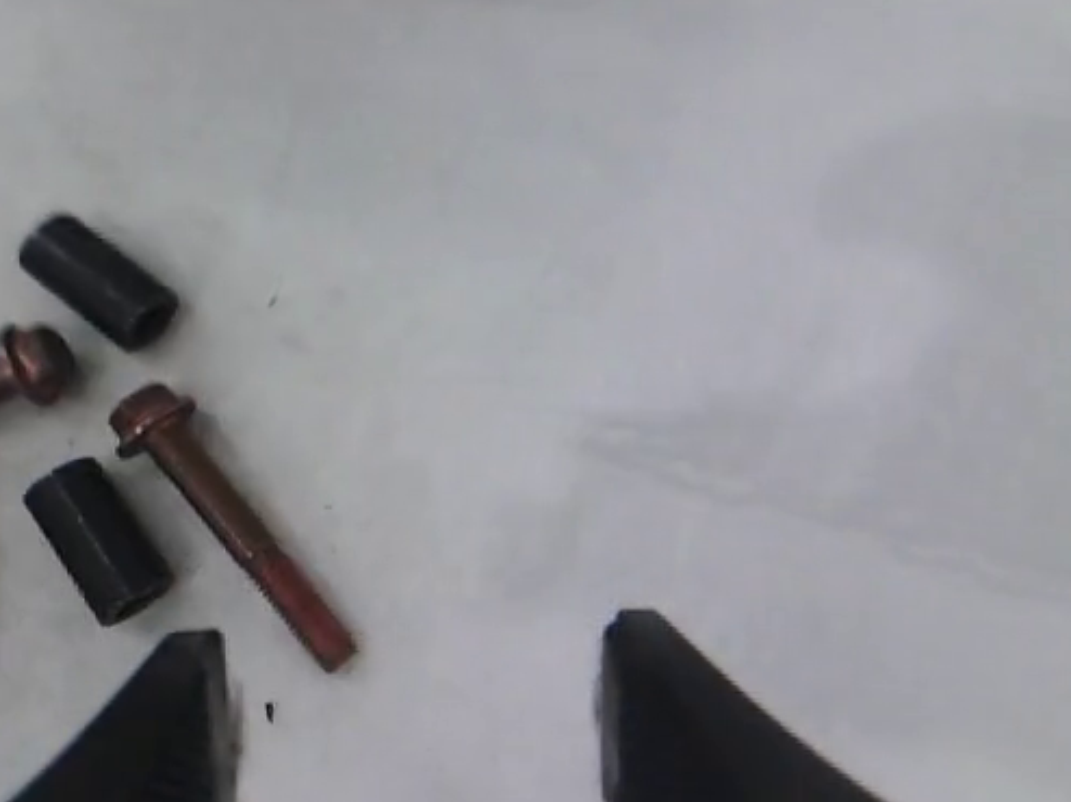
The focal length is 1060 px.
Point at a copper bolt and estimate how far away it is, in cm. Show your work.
Location: (235, 525)
Edge pixels: (126, 397), (350, 630)
Size in the image = sqrt((350 - 126)**2 + (630 - 397)**2) = 323 px
Real size ~ 7.0 cm
Distance = focal length * real size / size in the image = 1060 * 7.0 / 323 = 23.0 cm
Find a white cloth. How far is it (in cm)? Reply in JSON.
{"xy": [744, 298], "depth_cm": 23.7}
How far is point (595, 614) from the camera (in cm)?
22.7
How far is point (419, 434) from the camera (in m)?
0.238
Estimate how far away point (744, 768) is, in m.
0.084
